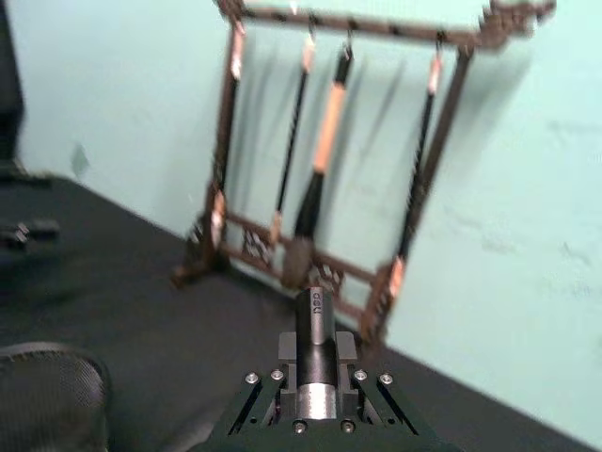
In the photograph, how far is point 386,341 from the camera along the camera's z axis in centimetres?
44.8

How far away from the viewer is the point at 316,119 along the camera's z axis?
1.461 feet

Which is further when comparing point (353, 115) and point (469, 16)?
point (353, 115)

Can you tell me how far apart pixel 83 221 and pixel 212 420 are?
1.446 feet

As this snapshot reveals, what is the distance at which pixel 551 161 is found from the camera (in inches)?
12.78

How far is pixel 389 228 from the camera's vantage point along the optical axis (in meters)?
0.420

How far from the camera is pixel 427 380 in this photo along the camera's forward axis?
402 mm

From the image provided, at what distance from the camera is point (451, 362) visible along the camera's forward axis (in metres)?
0.410

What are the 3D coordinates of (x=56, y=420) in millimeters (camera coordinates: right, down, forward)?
(-149, 120, 227)

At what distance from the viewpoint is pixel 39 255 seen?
1.594 feet

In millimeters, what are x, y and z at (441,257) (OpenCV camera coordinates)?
(153, 33, 394)

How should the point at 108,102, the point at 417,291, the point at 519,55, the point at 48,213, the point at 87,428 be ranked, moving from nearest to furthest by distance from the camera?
the point at 87,428, the point at 519,55, the point at 417,291, the point at 48,213, the point at 108,102

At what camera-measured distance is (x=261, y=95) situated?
1.588ft

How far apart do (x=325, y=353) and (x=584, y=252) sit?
30.1 cm

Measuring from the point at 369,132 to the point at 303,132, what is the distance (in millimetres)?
87

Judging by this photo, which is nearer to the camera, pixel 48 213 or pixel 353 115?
pixel 353 115

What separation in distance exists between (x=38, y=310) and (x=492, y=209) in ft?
1.576

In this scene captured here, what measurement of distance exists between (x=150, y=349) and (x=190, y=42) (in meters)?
0.432

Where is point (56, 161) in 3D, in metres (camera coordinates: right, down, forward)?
(-0.537, -0.144, 0.815)

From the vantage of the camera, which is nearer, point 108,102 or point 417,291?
point 417,291

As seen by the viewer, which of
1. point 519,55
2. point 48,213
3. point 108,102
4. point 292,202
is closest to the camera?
point 519,55

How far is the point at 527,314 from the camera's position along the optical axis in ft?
1.179

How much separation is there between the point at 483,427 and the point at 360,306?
0.570ft
